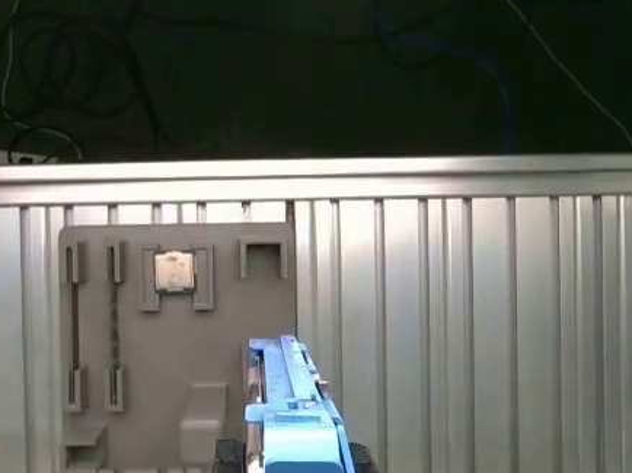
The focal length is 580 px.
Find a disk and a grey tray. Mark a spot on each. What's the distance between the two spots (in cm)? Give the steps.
Disk: at (289, 390), depth ≈ 17.4 cm
Grey tray: at (213, 347), depth ≈ 51.1 cm
Difference in the image plane ≈ 5.8 cm
Depth difference = 51.1 - 17.4 = 33.7 cm
Distance = √(difference in the image plane² + depth difference²) = √(5.8² + 33.7²) = 34.2 cm
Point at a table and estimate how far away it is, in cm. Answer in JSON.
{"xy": [504, 332], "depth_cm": 52.2}
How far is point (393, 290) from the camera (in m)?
0.521
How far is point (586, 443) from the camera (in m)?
0.523
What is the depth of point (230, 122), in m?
1.347
